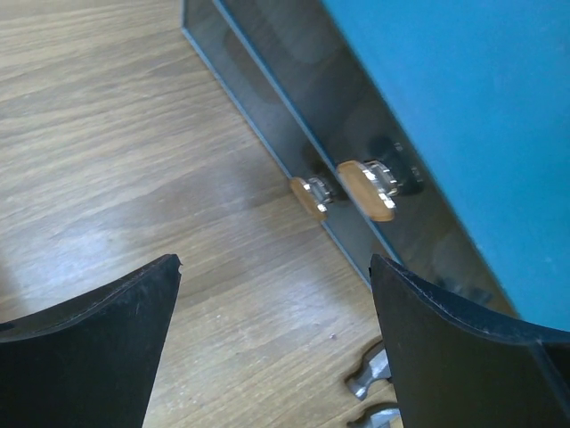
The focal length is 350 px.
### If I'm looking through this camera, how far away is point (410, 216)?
About 19.2 cm.

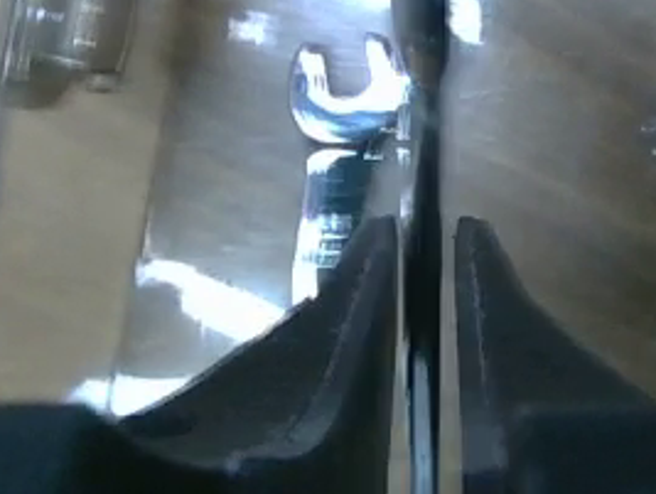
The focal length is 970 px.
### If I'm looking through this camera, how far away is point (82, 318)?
About 23.9 cm.

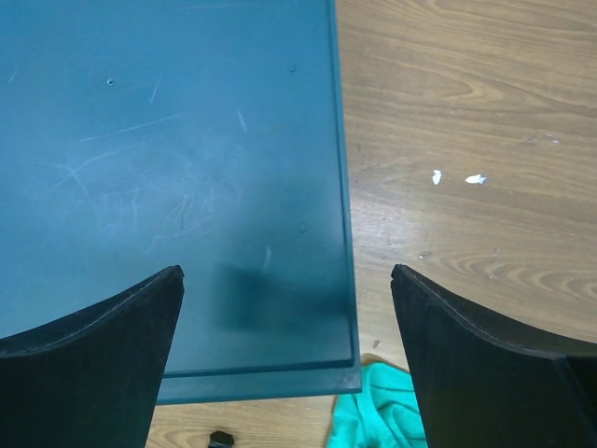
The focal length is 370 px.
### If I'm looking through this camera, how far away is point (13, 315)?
About 18.4 cm.

